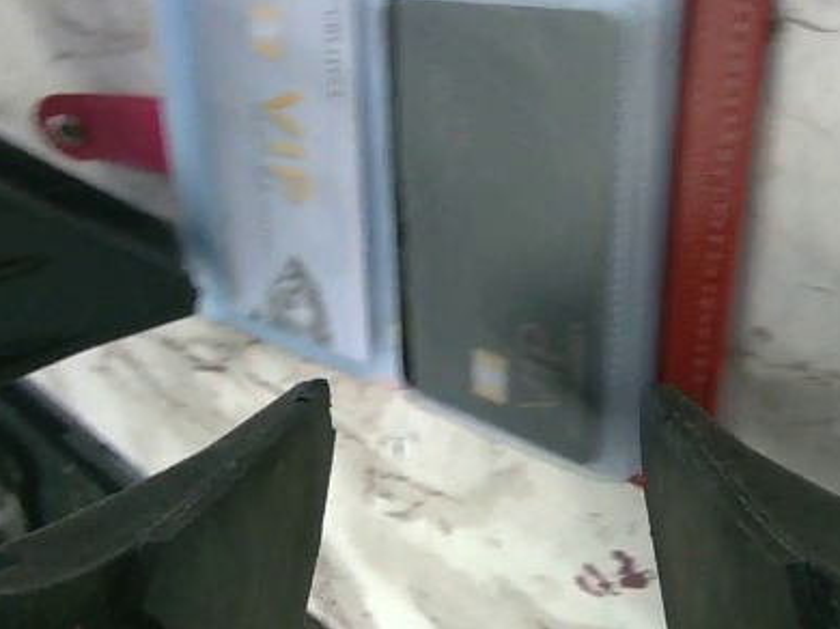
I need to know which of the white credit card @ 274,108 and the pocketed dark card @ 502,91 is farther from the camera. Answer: The white credit card
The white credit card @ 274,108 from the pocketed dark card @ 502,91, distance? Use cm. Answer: ~6 cm
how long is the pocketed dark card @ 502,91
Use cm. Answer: ~8 cm
